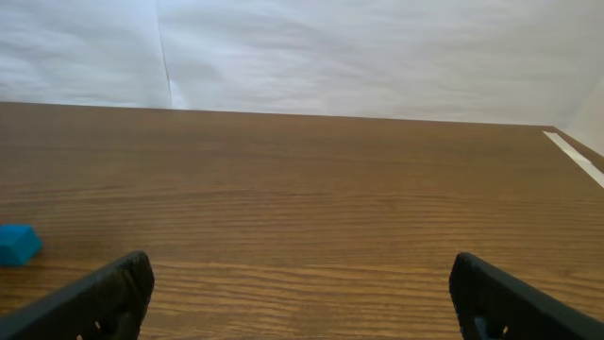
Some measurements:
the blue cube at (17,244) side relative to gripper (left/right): left
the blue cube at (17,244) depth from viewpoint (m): 0.29
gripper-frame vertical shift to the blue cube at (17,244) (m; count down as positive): 0.12
